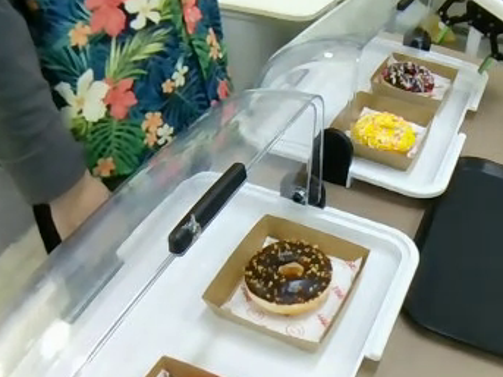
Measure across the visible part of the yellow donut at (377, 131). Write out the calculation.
Real size ≈ 8.9 cm
Opposite edges: (354, 125), (415, 137)
Size in pixels = √((415 - 354)² + (137 - 125)²) = 62 px
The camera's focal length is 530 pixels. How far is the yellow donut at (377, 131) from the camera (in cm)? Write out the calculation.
Depth = focal length × real size / size in pixels = 530 × 8.9 / 62 = 76.1 cm
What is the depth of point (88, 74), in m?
0.54
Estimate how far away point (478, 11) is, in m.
0.75
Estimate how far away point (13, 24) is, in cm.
41.2
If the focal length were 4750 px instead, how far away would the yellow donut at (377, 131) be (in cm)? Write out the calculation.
Depth = focal length × real size / size in pixels = 4750 × 8.9 / 62 = 681.9 cm
